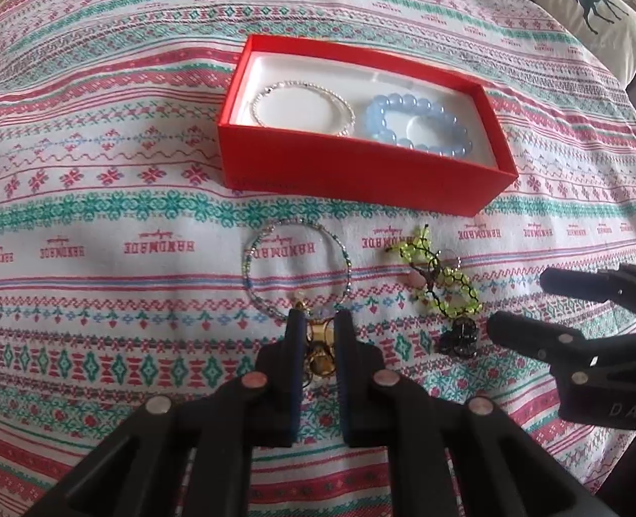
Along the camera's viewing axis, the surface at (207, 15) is 21.5 cm out.
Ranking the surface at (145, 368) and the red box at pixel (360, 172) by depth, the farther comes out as the red box at pixel (360, 172).
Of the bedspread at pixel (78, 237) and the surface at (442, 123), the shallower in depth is the bedspread at pixel (78, 237).
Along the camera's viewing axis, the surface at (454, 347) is 16.3 cm out.
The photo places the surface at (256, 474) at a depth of 12.3 cm.
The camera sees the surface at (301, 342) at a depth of 9.7 cm.
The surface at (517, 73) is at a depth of 30.7 cm.
